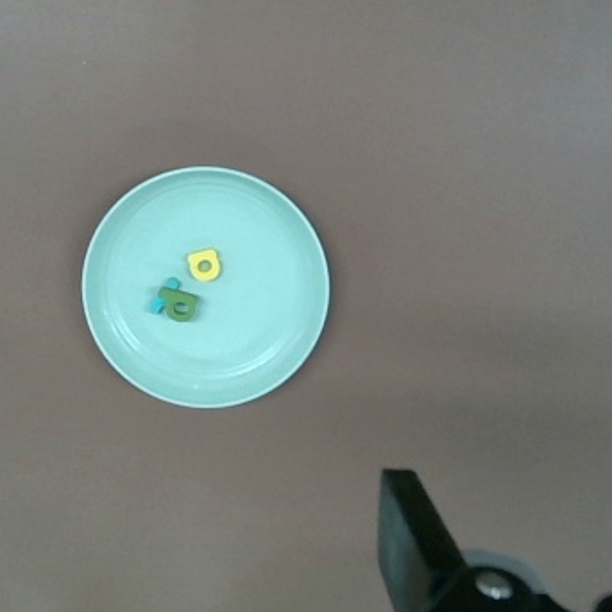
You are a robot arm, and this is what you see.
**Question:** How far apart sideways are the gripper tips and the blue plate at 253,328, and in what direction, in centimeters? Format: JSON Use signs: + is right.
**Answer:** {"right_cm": 4}

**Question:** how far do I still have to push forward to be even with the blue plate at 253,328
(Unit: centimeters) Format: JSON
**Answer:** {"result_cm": 41}

